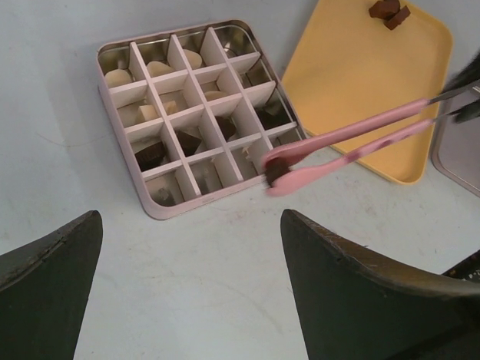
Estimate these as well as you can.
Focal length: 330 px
Question: Up or down: where is the yellow tray located at <364, 67> in the image relative to the chocolate located at <190, 141>?
Answer: up

Question: is the pink divided box located at <216, 94> to the right of the robot's gripper? Return a boolean.
Answer: true

Question: Which lateral side of the fingertips, as seen in the photo, is the yellow tray located at <364, 67> on?
Answer: right

Question: If the yellow tray located at <364, 67> stays put, which way does the chocolate located at <190, 141> go to reach it, right or left?
Answer: right

